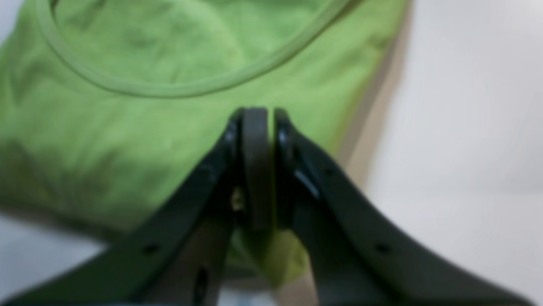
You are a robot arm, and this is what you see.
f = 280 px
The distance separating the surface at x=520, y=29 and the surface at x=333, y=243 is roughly 19.3 centimeters.
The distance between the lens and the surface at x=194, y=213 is 6.7 centimeters.
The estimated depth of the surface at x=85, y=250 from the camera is 16.2 centimeters.
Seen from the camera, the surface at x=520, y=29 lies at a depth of 16.9 centimeters.
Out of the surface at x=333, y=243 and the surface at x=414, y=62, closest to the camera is the surface at x=333, y=243.
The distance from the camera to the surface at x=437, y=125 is 15.9 centimeters.
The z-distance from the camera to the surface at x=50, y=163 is 14.9 centimeters.
